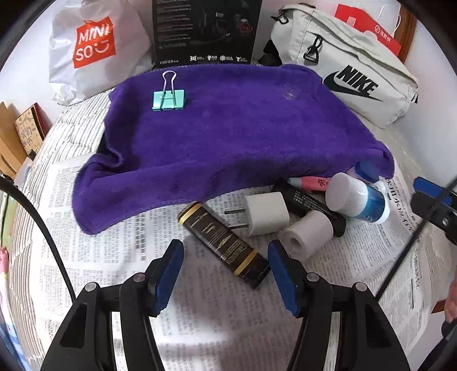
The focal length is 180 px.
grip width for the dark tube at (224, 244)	2 centimetres.
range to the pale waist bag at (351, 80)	22 centimetres.
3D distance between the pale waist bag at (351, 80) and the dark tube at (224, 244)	38 centimetres.
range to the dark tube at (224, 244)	12 centimetres.
